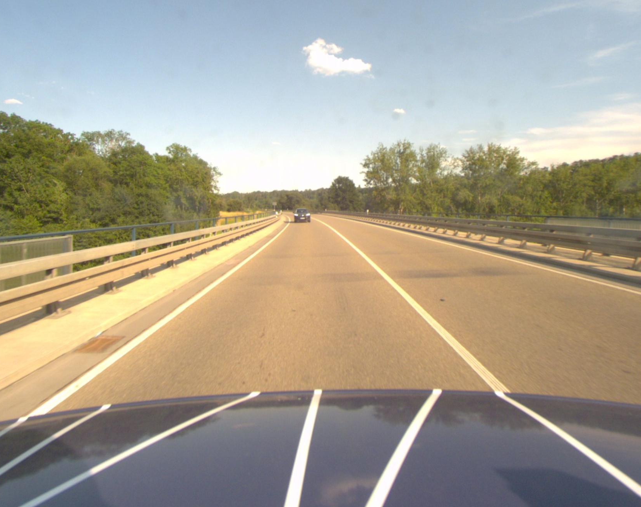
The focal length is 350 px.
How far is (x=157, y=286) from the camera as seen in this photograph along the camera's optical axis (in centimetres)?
753

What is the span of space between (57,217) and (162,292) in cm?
5448

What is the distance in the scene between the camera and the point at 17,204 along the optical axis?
46610 mm

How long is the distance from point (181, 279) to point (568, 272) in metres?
8.81

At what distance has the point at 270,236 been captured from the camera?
21.3m

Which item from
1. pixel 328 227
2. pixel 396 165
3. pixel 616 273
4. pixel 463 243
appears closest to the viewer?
pixel 616 273

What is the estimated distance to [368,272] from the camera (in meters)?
9.12

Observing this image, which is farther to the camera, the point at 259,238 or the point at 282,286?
the point at 259,238

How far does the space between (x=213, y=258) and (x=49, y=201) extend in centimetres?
4866

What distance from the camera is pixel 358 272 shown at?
9168mm

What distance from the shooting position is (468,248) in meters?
13.3

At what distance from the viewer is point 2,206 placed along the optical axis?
45535 mm

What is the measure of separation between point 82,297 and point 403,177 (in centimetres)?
7547

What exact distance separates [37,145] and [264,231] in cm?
4459

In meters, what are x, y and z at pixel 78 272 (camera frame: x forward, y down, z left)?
(5.33, 0.27, 3.63)

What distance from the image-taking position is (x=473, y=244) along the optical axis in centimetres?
1380

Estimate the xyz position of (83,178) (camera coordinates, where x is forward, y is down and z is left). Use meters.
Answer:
(68.06, -14.89, 46.87)

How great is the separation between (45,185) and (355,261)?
53.4 m

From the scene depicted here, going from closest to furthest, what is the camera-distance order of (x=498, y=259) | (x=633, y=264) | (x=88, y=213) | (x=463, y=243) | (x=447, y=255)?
1. (x=633, y=264)
2. (x=498, y=259)
3. (x=447, y=255)
4. (x=463, y=243)
5. (x=88, y=213)

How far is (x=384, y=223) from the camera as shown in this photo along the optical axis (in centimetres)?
3128

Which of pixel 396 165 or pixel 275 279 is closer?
pixel 275 279

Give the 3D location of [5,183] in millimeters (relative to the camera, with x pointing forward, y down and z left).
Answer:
(45133, -9229, 41259)

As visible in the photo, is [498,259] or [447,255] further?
[447,255]
